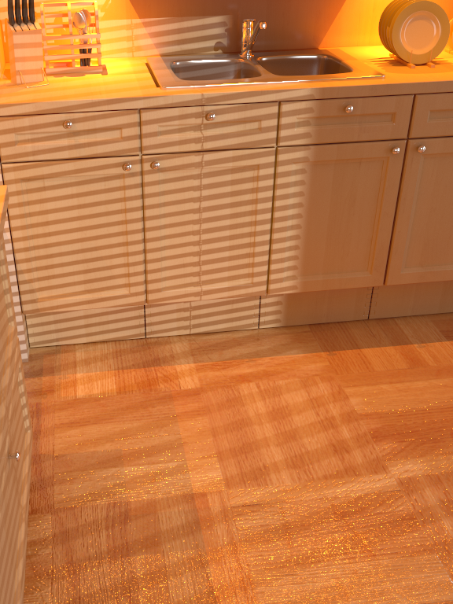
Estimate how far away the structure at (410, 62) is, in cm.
249.6
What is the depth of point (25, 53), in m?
2.27
